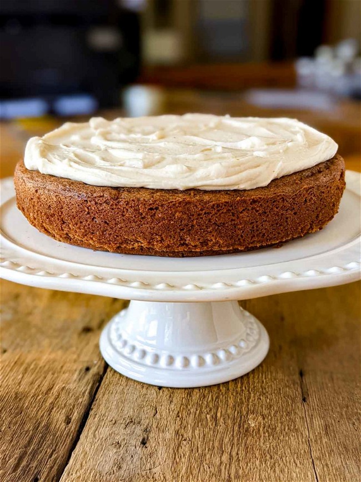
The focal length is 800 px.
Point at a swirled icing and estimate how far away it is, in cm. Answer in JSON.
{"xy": [180, 152], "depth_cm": 55.9}
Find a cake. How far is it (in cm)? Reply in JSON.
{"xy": [181, 183], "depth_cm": 51.1}
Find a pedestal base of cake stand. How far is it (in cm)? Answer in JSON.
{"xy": [183, 343], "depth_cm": 57.9}
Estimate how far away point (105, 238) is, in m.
0.525
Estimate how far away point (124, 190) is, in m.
0.518
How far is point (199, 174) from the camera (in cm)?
51.4
